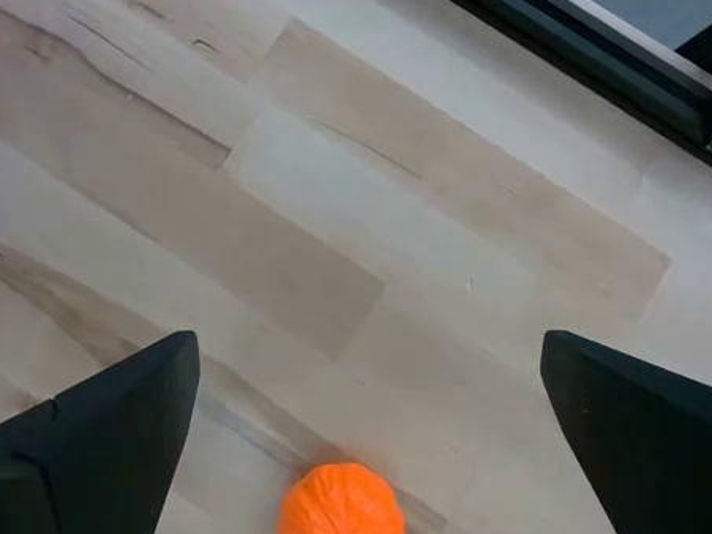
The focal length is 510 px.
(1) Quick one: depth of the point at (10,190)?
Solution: about 0.237 metres
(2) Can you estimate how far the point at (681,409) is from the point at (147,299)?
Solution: about 0.216 metres
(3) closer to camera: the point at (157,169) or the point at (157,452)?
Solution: the point at (157,452)
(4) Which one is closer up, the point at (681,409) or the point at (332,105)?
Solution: the point at (681,409)
